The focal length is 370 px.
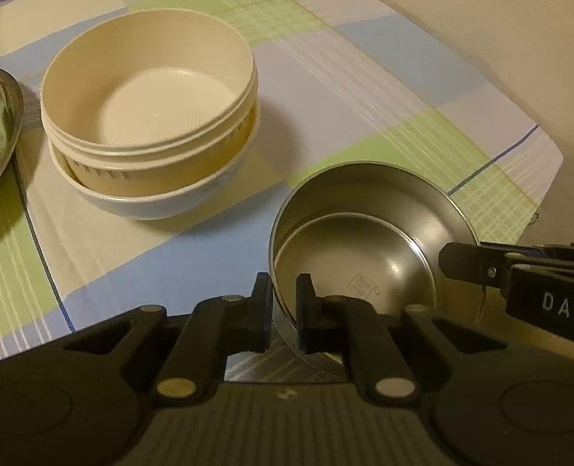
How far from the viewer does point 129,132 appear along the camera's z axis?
0.215 meters

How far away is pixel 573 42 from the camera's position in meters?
0.262

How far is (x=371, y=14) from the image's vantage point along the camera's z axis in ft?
1.287

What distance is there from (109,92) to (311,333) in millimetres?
202

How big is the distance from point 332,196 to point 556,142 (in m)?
0.330

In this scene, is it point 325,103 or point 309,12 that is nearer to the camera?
point 325,103

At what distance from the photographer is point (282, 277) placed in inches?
7.80

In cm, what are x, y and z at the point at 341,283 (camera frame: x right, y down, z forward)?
(3.1, 2.9, 21.4)

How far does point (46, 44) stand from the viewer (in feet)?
0.973

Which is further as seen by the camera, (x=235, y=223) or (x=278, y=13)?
(x=278, y=13)

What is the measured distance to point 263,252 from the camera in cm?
23.3

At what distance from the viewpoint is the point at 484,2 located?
0.319 m

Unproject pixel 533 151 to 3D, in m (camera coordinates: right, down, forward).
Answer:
(0.259, -0.078, 0.322)

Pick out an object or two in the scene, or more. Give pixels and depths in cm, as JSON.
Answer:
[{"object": "stacked cream bowls", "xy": [151, 108], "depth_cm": 22.4}, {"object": "checked cloth", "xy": [347, 73], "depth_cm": 32.7}, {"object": "steel bowl", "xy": [360, 234], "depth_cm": 21.9}]

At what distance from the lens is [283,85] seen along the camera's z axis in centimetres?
30.6

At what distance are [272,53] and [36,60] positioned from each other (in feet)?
0.806

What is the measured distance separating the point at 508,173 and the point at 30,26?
0.541 meters
